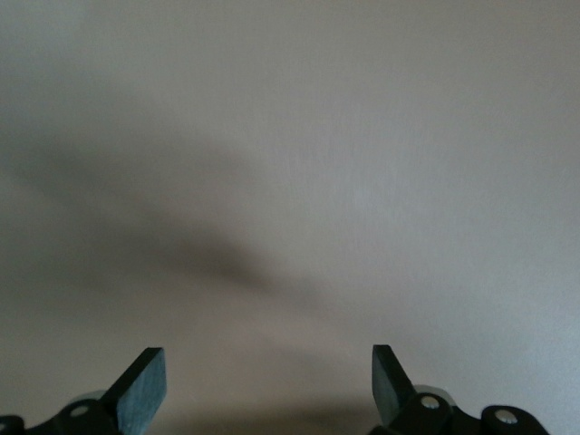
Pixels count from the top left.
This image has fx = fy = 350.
From this vantage point, how far off is the point at x=103, y=307 in cm?
Answer:
22.9 centimetres
From this vantage point, how far off is the point at x=409, y=234 in cm?
Answer:
24.7 centimetres
From this vantage point, how far off is the point at x=565, y=275 in cm?
Answer:
27.1 centimetres
From this vantage point, how far off is the point at x=383, y=146 in cm?
Answer:
23.2 centimetres
From this vantage point, how far off is the point at x=463, y=174 in cm?
Answer:
24.4 centimetres
From this vantage point, how far off is the point at x=564, y=271 in cm?
Answer:
27.0 centimetres
I'd like the distance from the camera to the point at x=86, y=157. [cm]
Answer:
21.1 centimetres
Could you work out the distance between the point at x=463, y=174 and the point at x=565, y=275 in cm?
Answer:
12.2 centimetres
